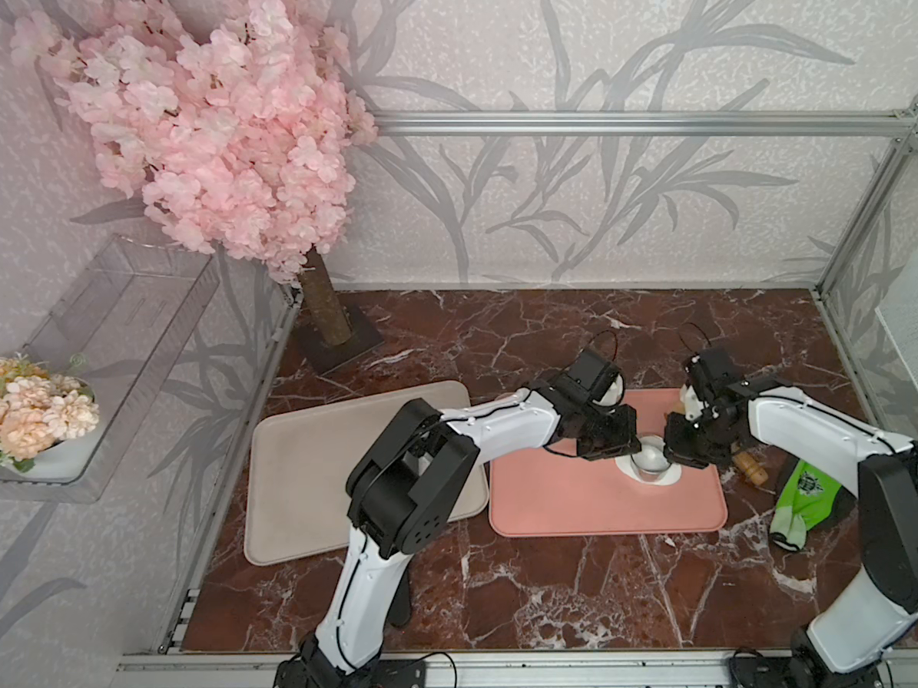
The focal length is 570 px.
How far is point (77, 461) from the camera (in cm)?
56.4
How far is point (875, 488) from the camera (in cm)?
47.7
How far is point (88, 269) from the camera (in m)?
0.716
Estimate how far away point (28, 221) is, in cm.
63.8
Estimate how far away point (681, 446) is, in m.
0.836
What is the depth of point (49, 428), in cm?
49.3
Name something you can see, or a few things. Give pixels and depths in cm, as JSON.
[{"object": "peach flower bouquet", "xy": [12, 411], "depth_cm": 50.3}, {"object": "pink cherry blossom tree", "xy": [241, 133], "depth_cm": 70.0}]
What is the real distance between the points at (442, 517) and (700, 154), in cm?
80.6
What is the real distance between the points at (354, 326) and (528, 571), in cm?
59.3
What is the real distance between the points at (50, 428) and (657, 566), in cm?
76.2
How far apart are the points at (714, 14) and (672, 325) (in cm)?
56.1
